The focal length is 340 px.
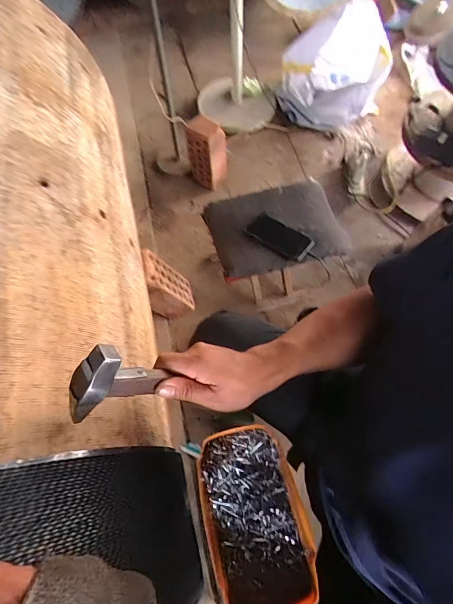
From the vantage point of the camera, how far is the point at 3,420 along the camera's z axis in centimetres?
29.6

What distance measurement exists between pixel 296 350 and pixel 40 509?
30.2 cm

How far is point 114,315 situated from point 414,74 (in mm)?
1590

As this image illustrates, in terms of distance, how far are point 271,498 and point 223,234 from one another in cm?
57.7

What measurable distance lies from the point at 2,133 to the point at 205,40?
1417 millimetres

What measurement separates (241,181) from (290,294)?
54.4cm

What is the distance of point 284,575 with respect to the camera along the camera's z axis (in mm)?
423

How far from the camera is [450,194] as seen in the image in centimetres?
113.3

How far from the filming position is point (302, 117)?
53.52 inches

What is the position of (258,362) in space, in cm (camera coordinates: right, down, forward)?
(3.9, 7.2, 41.0)

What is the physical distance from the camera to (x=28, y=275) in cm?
38.1

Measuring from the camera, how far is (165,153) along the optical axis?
1334mm

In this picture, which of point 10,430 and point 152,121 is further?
point 152,121

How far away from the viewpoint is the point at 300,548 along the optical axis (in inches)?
17.19

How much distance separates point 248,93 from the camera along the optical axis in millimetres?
1386

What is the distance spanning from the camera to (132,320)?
50.2 cm

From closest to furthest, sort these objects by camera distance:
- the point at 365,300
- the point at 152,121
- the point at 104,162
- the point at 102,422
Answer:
the point at 102,422
the point at 365,300
the point at 104,162
the point at 152,121

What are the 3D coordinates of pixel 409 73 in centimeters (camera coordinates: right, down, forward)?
(72.8, -91.1, 136.9)

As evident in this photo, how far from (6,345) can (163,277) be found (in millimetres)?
593

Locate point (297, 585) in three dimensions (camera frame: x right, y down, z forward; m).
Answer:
(0.086, 0.341, 0.417)

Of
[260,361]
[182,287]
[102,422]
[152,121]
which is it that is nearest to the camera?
[102,422]

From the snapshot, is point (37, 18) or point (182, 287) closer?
point (37, 18)
